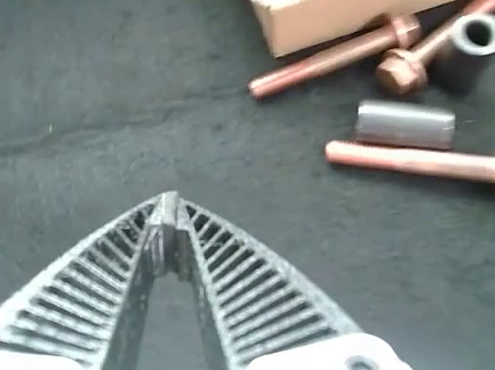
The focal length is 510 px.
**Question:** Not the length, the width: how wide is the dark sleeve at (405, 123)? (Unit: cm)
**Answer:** 1.7 centimetres

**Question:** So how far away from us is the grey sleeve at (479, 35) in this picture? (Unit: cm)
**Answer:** 19.8 centimetres

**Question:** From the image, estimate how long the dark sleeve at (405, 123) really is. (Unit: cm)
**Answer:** 3.6 centimetres

